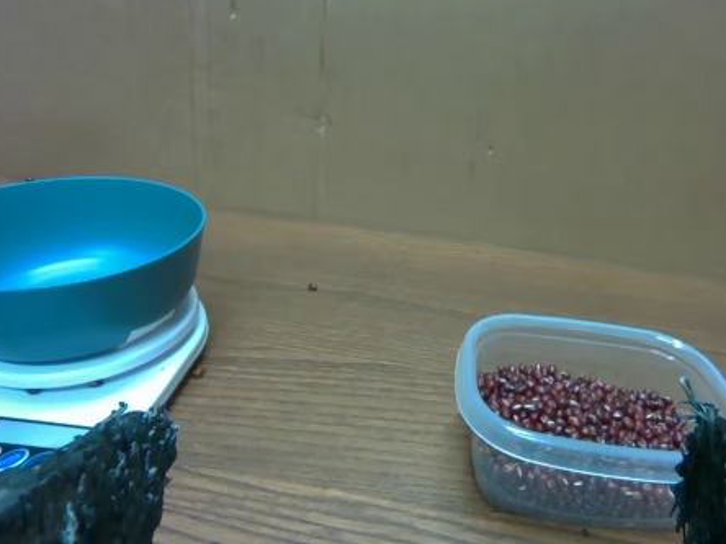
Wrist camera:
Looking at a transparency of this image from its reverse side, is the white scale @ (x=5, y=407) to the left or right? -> right
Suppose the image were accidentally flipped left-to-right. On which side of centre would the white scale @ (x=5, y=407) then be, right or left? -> right
